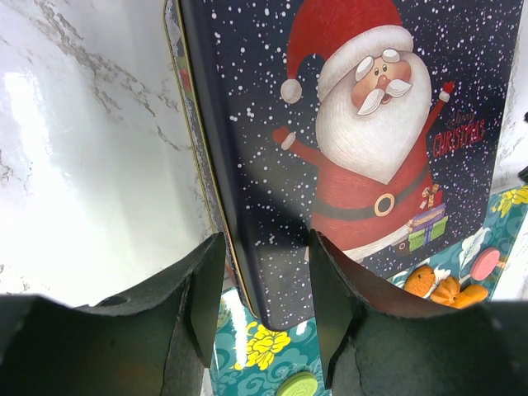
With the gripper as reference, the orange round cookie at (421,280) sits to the right.
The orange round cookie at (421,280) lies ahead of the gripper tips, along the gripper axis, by 0.07 m.
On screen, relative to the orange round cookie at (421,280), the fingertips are higher.
